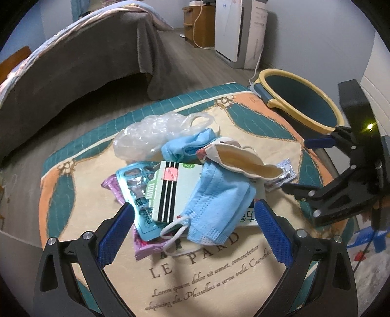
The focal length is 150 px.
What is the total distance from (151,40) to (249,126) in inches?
22.80

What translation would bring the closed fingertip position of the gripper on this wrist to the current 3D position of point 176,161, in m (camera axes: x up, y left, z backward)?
(0.034, 0.022, -0.044)

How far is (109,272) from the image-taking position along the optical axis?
12.4 centimetres

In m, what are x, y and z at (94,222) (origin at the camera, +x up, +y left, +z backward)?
(-0.085, 0.139, -0.159)

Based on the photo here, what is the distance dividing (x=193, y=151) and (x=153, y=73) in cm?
59.7

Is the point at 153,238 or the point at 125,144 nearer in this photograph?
the point at 153,238

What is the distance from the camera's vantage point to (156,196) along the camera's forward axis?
0.14 metres

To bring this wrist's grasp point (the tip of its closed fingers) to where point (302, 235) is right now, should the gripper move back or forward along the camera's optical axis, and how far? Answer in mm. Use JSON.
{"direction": "back", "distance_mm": 73}

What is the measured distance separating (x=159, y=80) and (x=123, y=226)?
0.70 meters

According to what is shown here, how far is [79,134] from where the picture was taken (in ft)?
1.87

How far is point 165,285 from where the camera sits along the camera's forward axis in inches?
4.79

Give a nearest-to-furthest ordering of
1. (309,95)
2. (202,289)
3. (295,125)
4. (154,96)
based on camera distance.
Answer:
1. (202,289)
2. (295,125)
3. (309,95)
4. (154,96)

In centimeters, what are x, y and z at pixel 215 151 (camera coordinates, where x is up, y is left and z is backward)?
(0.7, -1.6, -11.4)

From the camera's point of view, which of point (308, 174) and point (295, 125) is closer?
point (308, 174)

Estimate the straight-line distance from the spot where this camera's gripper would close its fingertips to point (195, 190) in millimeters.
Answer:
10

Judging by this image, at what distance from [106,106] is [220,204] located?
808 mm

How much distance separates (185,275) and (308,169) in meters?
0.23

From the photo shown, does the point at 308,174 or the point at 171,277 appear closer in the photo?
the point at 171,277

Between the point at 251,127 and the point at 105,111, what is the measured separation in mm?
726

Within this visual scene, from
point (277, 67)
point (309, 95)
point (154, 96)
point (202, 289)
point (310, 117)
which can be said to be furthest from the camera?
point (277, 67)

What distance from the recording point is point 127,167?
177 mm

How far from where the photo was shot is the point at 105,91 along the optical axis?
754 millimetres

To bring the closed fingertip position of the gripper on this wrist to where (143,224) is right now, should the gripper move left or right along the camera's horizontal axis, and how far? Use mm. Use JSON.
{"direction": "left", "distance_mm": 53}

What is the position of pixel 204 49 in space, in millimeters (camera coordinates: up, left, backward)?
(1096, -92, -1180)

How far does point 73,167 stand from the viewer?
0.20 meters

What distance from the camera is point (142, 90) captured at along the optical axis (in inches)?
28.59

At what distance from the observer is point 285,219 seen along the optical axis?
77mm
